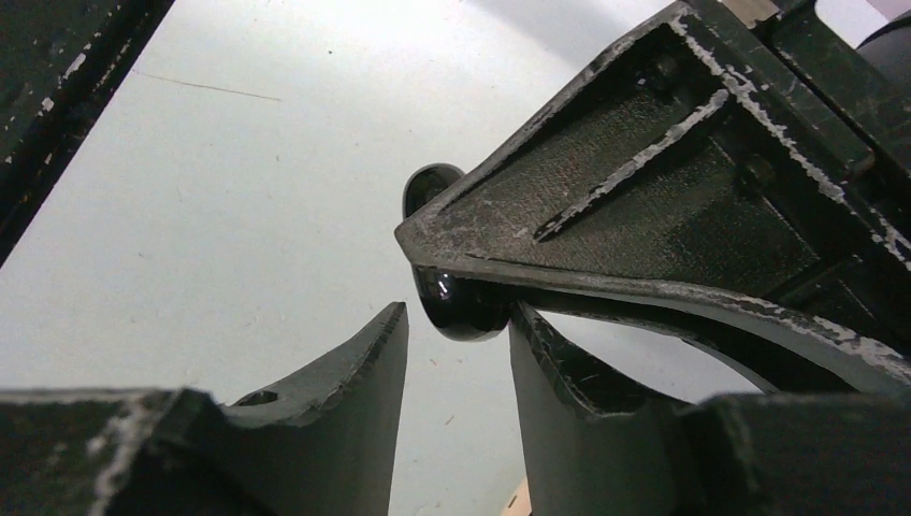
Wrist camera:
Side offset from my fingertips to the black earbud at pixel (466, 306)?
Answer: Right by 0.1 in
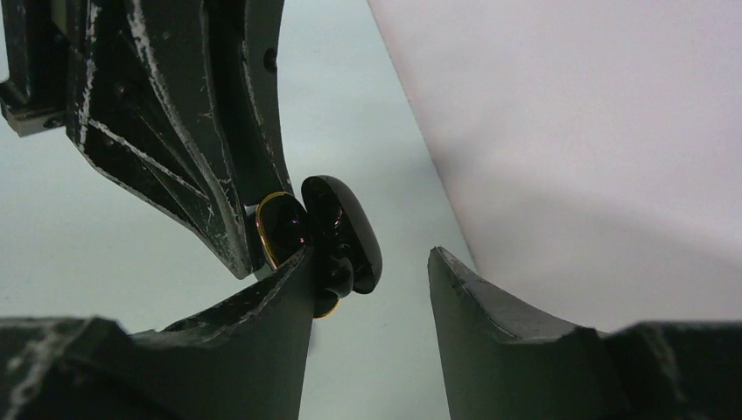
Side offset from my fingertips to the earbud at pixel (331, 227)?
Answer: Left by 0.7 in
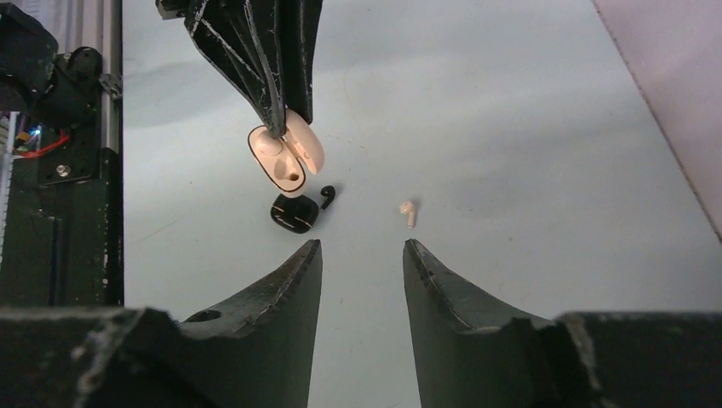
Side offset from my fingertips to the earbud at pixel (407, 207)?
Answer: Right by 2.0 in
